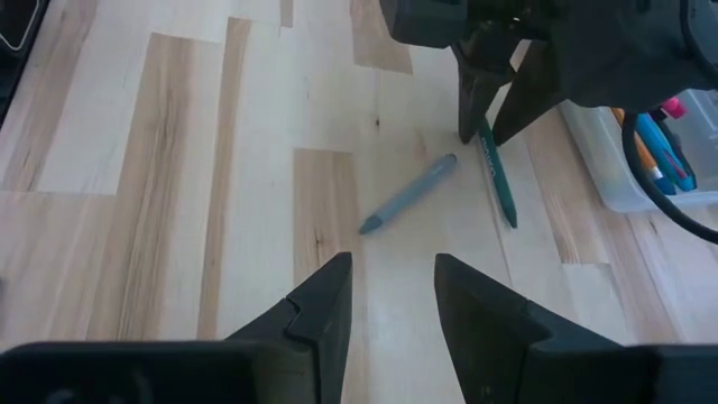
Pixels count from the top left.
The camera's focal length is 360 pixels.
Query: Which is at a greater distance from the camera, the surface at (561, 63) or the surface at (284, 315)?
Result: The surface at (561, 63) lies farther out.
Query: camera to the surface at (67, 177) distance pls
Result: About 7.0 inches.
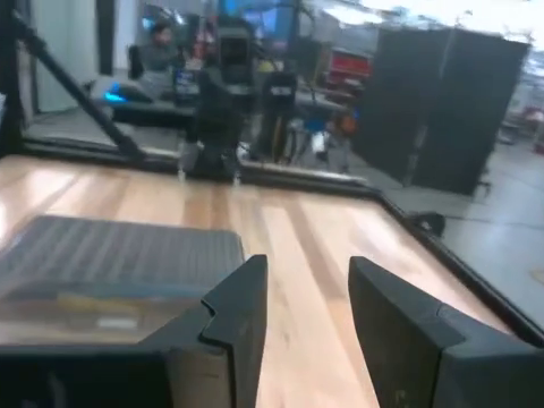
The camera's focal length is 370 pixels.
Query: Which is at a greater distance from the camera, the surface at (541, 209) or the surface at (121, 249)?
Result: The surface at (541, 209) lies farther out.
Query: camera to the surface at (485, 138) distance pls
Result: About 144.8 inches.
